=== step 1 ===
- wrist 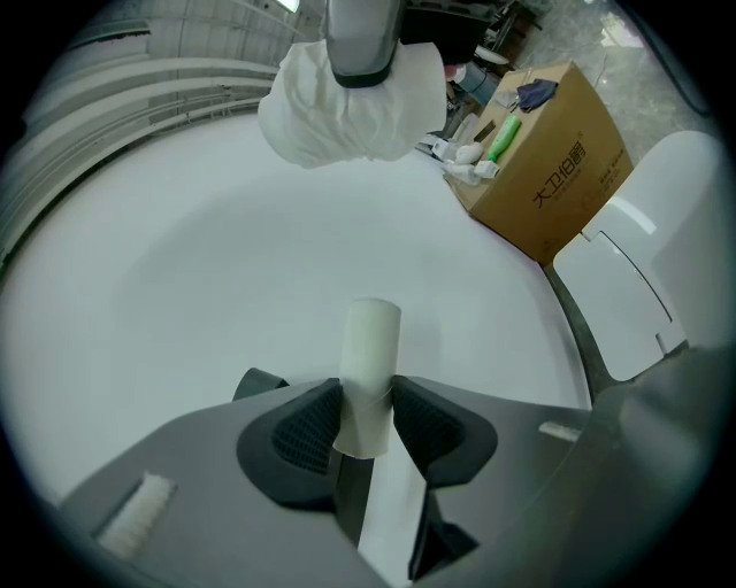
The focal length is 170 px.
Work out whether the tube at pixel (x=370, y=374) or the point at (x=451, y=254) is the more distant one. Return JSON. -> {"answer": "point at (x=451, y=254)"}
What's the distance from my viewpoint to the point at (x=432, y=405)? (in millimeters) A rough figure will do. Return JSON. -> {"answer_mm": 69}
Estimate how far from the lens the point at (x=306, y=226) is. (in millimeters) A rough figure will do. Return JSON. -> {"answer_mm": 292}
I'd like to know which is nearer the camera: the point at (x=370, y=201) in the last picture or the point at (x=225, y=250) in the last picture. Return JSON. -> {"answer": "point at (x=225, y=250) in the last picture"}
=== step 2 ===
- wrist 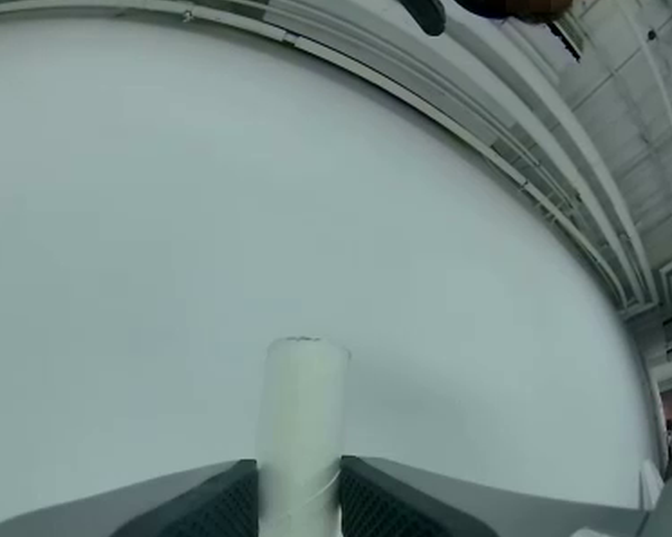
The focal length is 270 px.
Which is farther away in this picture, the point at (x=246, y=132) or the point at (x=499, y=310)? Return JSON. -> {"answer": "point at (x=499, y=310)"}
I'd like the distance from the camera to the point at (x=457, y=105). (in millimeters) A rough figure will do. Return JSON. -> {"answer_mm": 1240}
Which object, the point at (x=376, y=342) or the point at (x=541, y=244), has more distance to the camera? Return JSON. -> {"answer": "point at (x=541, y=244)"}
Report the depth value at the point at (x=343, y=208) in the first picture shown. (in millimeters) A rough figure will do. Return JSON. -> {"answer_mm": 360}
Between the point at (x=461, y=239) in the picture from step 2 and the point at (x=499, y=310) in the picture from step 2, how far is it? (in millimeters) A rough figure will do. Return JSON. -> {"answer_mm": 217}
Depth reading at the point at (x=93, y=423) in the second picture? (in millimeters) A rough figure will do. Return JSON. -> {"answer_mm": 167}
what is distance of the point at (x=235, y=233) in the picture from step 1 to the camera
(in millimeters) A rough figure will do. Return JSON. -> {"answer_mm": 237}
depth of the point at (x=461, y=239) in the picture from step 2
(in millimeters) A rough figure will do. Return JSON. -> {"answer_mm": 754}
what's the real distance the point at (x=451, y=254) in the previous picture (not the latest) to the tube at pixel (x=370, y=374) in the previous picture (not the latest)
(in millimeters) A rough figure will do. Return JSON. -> {"answer_mm": 376}
